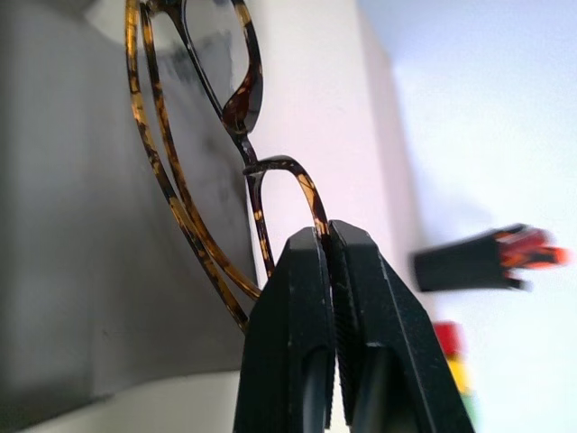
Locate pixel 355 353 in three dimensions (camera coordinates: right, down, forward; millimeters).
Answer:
(13, 24, 62)

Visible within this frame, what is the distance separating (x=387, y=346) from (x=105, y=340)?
0.100 metres

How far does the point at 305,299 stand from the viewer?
0.217 feet

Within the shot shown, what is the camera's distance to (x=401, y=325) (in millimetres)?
63

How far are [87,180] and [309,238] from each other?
9.4 cm

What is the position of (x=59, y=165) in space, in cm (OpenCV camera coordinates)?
(-8.0, -1.8, 12.6)

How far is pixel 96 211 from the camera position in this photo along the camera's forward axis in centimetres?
13.1

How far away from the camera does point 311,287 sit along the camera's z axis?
0.226ft

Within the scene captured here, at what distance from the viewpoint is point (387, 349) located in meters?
0.059

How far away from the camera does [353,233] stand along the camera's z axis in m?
0.086

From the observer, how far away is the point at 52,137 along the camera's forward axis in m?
0.126

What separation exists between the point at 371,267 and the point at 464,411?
2.9 cm

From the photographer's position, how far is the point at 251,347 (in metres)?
0.061

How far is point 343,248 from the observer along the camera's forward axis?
7.7 cm

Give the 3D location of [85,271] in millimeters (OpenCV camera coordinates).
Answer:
(-68, 19, 121)
